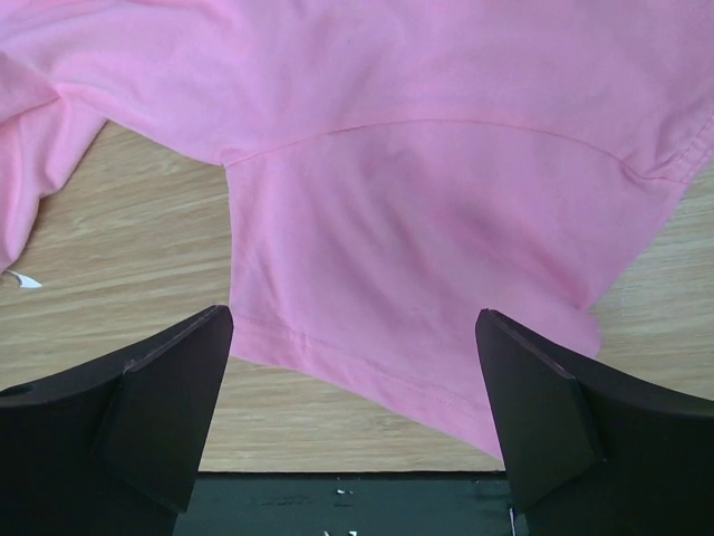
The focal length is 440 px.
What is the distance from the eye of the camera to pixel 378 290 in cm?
22.0

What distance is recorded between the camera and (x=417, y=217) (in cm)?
20.8

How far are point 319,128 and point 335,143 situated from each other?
1.1cm

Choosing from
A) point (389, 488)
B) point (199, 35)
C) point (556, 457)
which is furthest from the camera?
point (389, 488)

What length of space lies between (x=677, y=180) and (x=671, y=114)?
0.026 meters

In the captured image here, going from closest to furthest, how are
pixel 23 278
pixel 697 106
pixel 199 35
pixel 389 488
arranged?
pixel 697 106
pixel 199 35
pixel 389 488
pixel 23 278

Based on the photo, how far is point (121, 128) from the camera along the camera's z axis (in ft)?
0.804

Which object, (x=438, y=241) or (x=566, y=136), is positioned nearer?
(x=566, y=136)

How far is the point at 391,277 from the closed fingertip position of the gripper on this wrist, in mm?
72

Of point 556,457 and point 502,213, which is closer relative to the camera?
point 556,457

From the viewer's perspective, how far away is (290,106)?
0.213 meters

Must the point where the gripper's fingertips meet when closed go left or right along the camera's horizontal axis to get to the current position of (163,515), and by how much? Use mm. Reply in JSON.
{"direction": "left", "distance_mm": 43}

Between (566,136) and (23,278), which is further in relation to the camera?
(23,278)

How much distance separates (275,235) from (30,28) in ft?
0.609

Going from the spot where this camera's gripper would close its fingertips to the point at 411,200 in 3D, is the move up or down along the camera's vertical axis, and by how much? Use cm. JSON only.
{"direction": "up", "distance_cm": 5.0}

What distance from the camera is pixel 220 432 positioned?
0.878 ft

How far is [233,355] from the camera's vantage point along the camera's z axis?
253mm

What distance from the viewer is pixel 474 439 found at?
8.73 inches

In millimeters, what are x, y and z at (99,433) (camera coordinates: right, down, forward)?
(-46, 29, 76)

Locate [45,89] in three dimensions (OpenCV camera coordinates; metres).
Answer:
(-0.182, -0.103, 0.251)

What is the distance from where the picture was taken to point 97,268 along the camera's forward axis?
0.268 meters

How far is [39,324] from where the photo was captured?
0.292 m

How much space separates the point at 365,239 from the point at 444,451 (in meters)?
0.119

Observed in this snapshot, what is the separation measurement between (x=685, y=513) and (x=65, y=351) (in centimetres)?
33.5

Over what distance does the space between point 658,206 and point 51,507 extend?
215 millimetres

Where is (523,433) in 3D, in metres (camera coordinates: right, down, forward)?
(0.041, 0.041, 0.108)

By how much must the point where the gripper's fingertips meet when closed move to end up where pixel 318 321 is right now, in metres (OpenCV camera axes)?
(-0.019, 0.010, 0.084)
